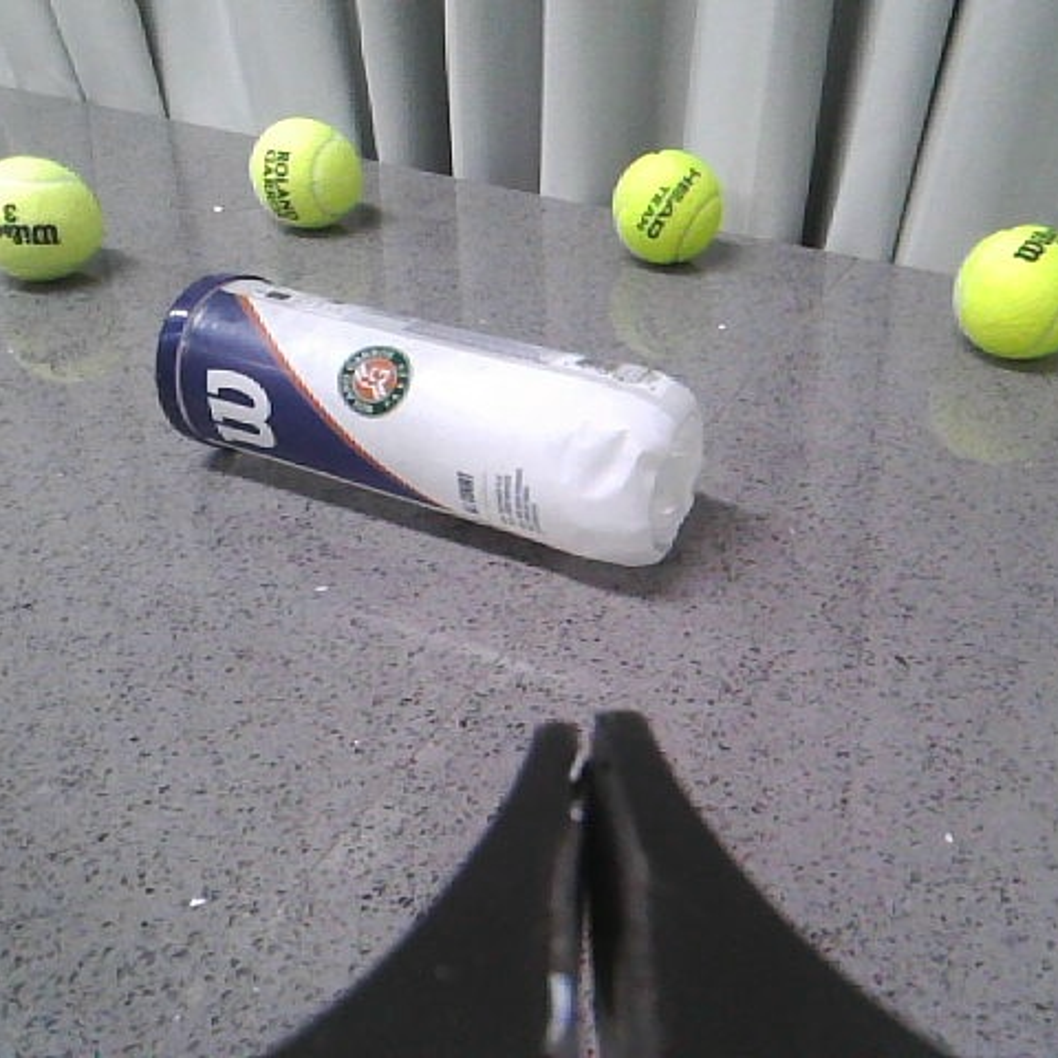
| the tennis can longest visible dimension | 0.23 meters. |
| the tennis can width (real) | 0.07 meters. |
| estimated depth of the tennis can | 0.40 meters. |
